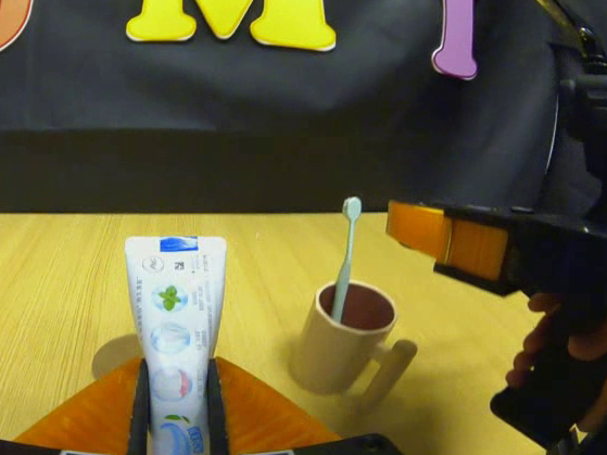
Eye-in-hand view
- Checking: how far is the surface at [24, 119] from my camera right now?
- Its depth is about 0.378 meters.
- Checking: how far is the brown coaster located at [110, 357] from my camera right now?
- Its depth is about 0.254 meters.
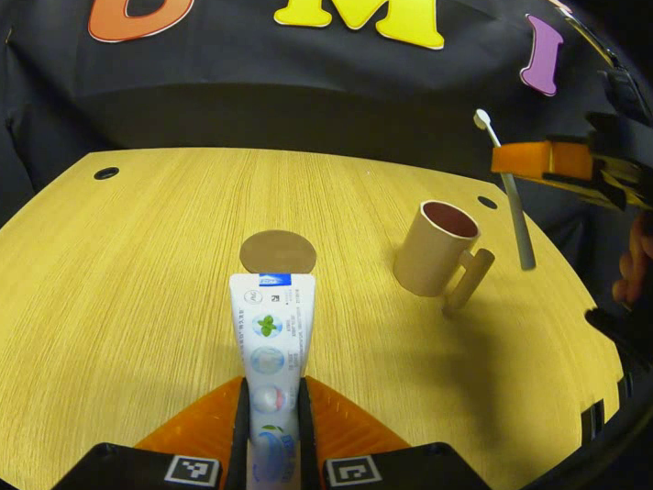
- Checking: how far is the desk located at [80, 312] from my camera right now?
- Its depth is about 0.210 meters.
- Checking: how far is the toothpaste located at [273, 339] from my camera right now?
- Its depth is about 0.121 meters.
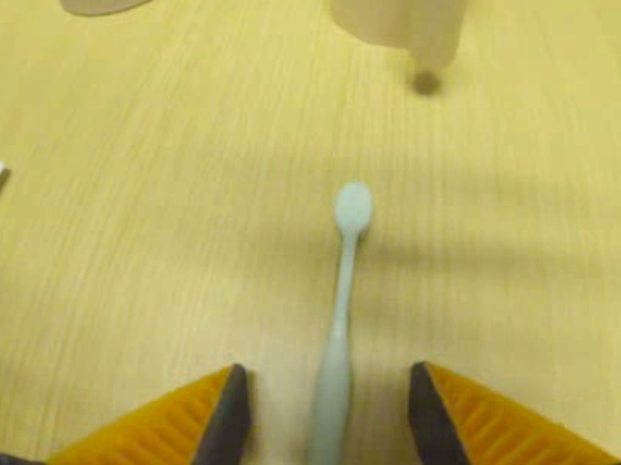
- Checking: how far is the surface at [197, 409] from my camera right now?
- Its depth is about 0.124 meters.
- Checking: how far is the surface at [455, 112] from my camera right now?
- Its depth is about 0.214 meters.
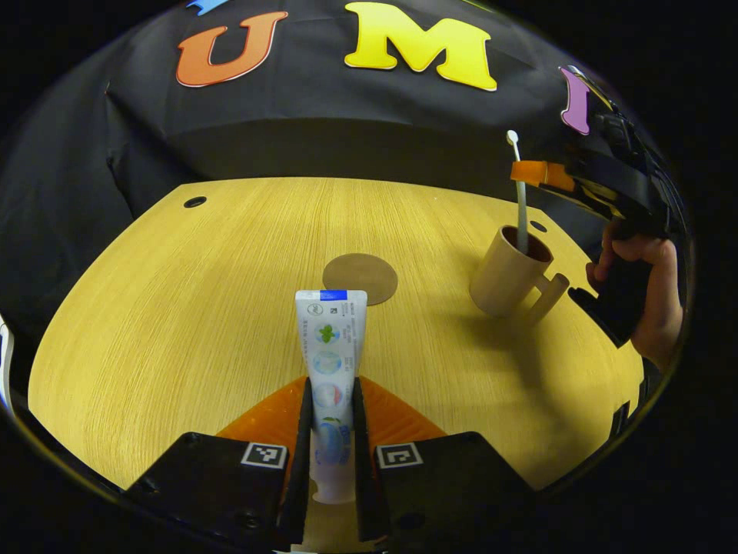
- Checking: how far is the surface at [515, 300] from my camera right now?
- Its depth is about 0.248 meters.
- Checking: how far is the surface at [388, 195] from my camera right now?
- Its depth is about 0.475 meters.
